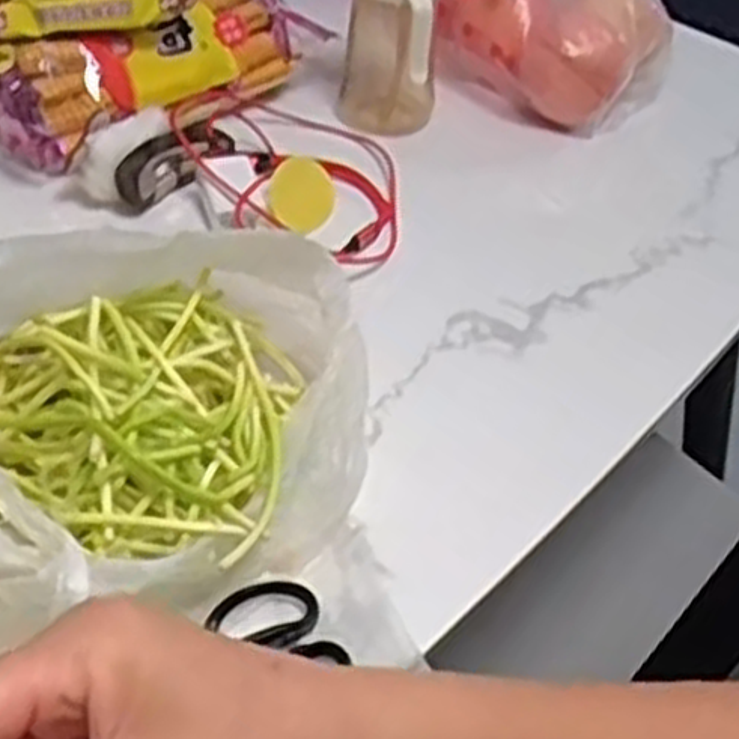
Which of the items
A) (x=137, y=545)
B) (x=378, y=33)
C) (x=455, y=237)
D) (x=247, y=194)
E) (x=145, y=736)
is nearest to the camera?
(x=145, y=736)

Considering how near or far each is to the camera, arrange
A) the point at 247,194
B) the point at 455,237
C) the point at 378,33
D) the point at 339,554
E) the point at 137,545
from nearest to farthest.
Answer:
the point at 137,545 < the point at 339,554 < the point at 247,194 < the point at 378,33 < the point at 455,237

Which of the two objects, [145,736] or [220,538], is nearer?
[145,736]

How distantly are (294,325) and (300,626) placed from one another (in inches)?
7.09

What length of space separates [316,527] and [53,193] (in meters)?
0.36

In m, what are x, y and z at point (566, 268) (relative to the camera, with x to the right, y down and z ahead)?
(0.171, -0.088, 0.960)

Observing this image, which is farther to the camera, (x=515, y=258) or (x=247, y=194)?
(x=515, y=258)

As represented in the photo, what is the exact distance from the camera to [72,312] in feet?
1.82

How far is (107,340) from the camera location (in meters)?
0.56

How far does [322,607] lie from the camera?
0.53 metres

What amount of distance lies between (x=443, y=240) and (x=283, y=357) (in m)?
0.38

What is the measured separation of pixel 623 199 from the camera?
92.0cm

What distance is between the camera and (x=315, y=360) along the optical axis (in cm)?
62.7

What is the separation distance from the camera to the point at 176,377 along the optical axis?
1.799 feet

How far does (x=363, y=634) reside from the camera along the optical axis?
0.51m

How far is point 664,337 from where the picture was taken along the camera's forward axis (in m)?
0.72

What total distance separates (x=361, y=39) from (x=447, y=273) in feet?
0.75

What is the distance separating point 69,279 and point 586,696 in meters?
0.34

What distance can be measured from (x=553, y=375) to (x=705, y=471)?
15.61 inches

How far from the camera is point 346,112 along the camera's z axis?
2.948 feet

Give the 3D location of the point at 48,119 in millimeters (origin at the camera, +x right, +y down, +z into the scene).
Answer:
(-222, -173, 762)

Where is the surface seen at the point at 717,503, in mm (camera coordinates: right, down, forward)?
(303, 116, 974)

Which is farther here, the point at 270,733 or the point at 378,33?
the point at 378,33
